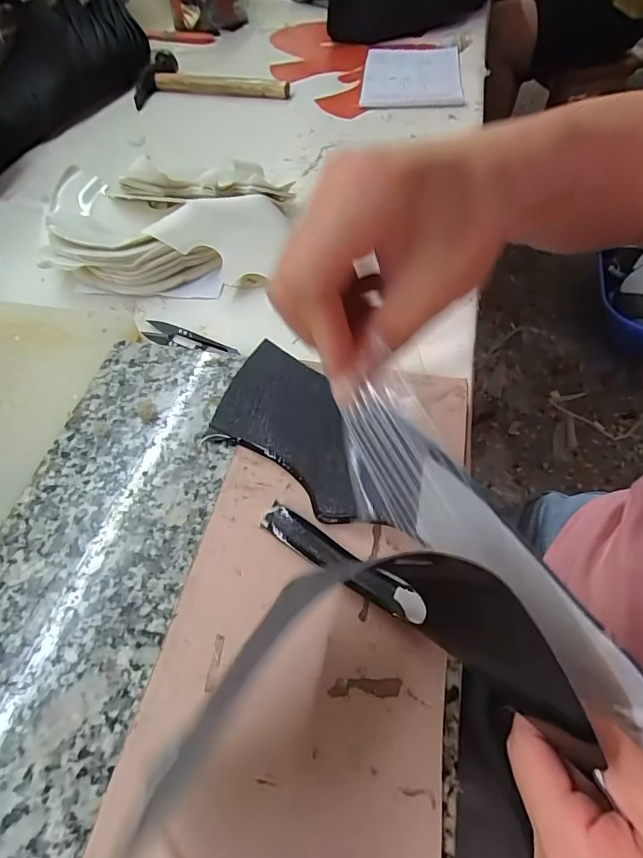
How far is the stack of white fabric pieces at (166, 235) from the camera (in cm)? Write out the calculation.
Edges: (43, 222), (286, 234)
Real size ≈ 24.5 cm
Size in the image = √((286 - 43)² + (234 - 222)²) = 243 px
Focal length ≈ 460 px
Distance = focal length · real size / size in the image = 460 · 24.5 / 243 = 46.4 cm
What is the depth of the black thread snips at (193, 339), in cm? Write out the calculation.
Edges: (141, 331), (238, 353)
Real size ≈ 8.6 cm
Size in the image = √((238 - 141)² + (353 - 331)²) = 99 px
Distance = focal length · real size / size in the image = 460 · 8.6 / 99 = 40.0 cm
